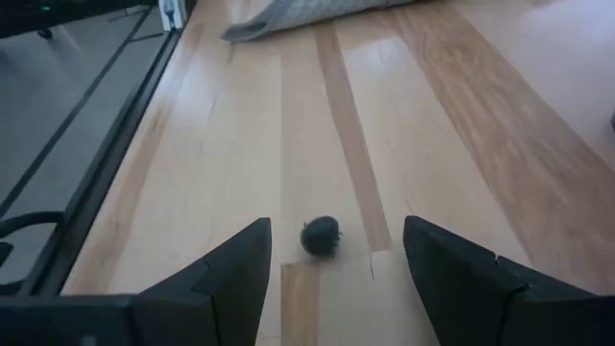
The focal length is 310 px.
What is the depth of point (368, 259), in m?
0.117
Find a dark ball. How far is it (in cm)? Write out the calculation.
Position in the image: (321, 234)
Opposite edges: (320, 217), (320, 257)
Apparent size = 257 - 217 = 40 px
Physical size: about 1.5 cm
Distance = focal length * physical size / apparent size = 310 * 1.5 / 40 = 11.6 cm
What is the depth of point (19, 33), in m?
0.404
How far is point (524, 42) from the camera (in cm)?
18.6
